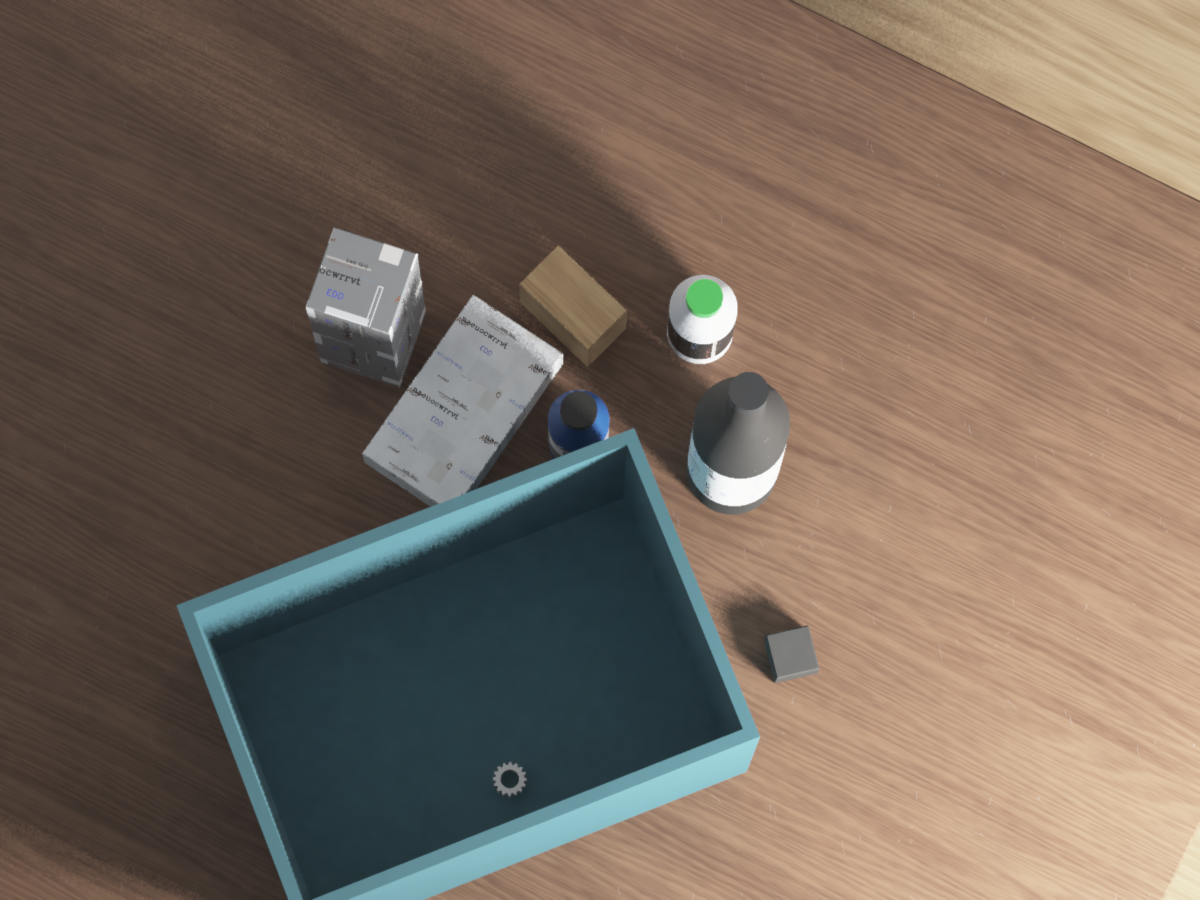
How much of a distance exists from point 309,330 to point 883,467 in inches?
19.52

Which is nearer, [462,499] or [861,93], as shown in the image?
[462,499]

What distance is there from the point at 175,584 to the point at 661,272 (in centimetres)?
48.5

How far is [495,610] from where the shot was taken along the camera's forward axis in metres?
3.157

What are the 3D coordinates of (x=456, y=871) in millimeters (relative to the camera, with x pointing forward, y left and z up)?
(3000, 113, -332)

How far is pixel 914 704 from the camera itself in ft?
10.326

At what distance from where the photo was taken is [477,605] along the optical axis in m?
3.158

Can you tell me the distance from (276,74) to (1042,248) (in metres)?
0.669

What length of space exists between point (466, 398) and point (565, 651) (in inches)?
8.86

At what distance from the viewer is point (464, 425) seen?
3.152m

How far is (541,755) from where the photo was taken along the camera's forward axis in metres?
3.133

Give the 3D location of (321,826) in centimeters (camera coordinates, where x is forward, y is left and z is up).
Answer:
(311.9, 22.8, -30.8)

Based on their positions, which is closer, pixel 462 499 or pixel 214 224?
pixel 462 499

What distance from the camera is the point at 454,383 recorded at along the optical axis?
10.364ft

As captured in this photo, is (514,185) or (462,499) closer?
(462,499)

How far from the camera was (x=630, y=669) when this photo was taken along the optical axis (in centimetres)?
314.8

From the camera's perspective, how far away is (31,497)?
317.6cm
